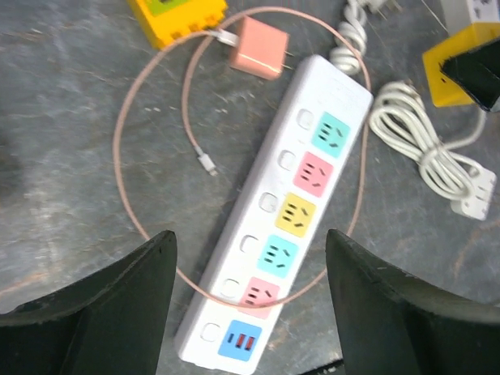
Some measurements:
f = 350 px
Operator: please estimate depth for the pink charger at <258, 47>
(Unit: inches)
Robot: About 11.9 inches.
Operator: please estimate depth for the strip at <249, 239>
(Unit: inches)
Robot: About 12.3 inches.
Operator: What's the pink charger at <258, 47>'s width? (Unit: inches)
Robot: I'd say 1.7 inches.
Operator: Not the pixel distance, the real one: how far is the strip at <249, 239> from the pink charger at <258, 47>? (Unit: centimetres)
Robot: Looks like 16.7 centimetres.
